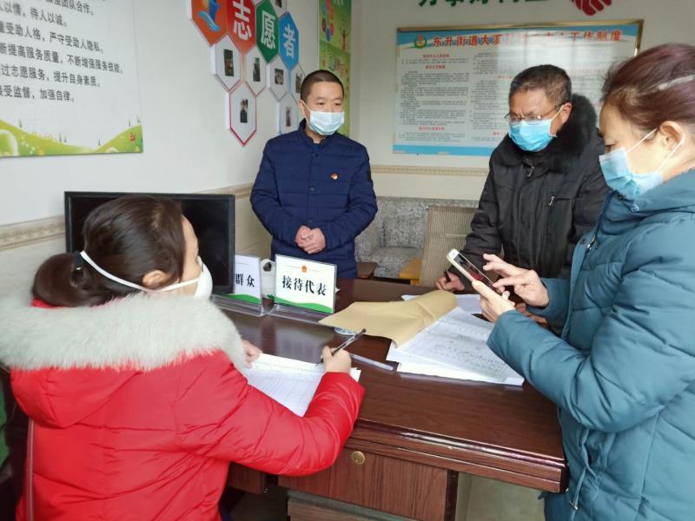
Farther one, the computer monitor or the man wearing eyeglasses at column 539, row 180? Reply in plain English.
I think the man wearing eyeglasses.

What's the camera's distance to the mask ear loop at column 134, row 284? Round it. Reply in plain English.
Estimated at 4 ft.

